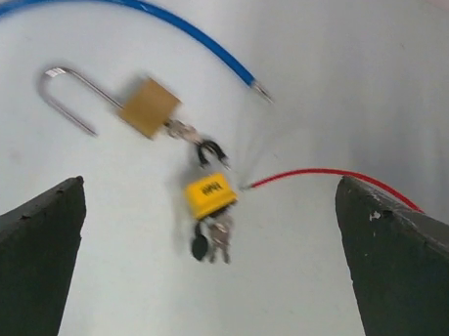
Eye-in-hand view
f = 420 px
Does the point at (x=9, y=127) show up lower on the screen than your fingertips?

No.

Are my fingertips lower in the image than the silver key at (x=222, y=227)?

No.

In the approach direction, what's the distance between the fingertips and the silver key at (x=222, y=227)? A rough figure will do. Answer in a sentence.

Counting only the direction the gripper points, the silver key at (x=222, y=227) is ahead of the jaw tips by 5 in.

